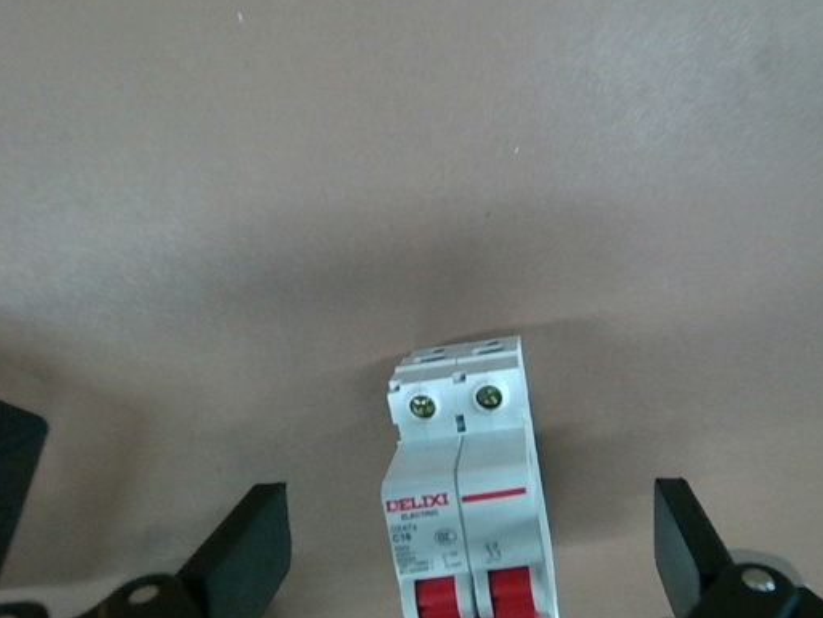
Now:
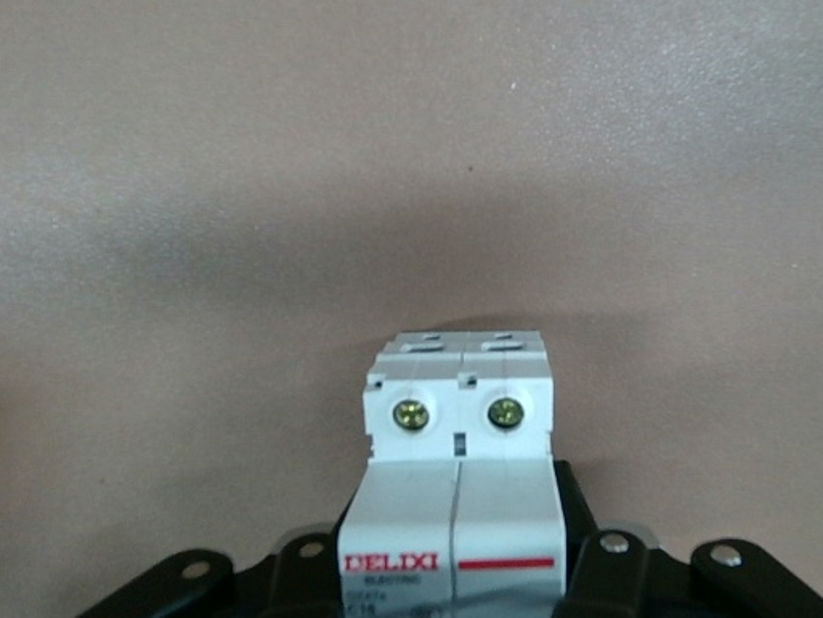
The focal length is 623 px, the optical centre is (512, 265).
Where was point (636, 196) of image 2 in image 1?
[616, 227]
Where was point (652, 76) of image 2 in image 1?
[622, 135]
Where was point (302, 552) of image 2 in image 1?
on the gripper
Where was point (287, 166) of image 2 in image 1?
[349, 221]
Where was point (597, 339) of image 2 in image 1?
[594, 339]
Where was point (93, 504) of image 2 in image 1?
[212, 489]
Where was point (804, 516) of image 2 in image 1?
[770, 472]
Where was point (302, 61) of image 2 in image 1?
[356, 142]
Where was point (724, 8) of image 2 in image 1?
[674, 80]
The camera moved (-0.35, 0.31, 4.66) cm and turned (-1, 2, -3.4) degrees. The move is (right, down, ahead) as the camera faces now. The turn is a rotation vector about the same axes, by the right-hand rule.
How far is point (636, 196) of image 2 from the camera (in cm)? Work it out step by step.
In image 1: (616, 227)
Lens distortion: small
Without the rotation = (616, 227) rotated by (1, -2, 3.4) degrees = (596, 222)
Parallax in x = 596 − 636 = -40 px
Pixels from centre = 596 − 512 = 84 px
Depth = (focal length × move right − pixels from centre × move ahead) ÷ parallax = (623 × (-0.35) − 84 × 4.66) ÷ (-40) = (-218.05 − 391.44) ÷ (-40) = -609.49 ÷ (-40) = 15.2 cm
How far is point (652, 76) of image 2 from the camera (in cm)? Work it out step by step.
In image 1: (622, 135)
Lens distortion: small
Without the rotation = (622, 135) rotated by (1, -2, 3.4) degrees = (608, 131)
Parallax in y = 131 − 76 = 55 px
Pixels from centre = 131 − 265 = -134 px
Depth = (focal length × move down − pixels from centre × move ahead) ÷ parallax = (623 × 0.31 − (-134) × 4.66) ÷ 55 = (193.13 − (-624.44)) ÷ 55 = 817.57 ÷ 55 = 14.9 cm
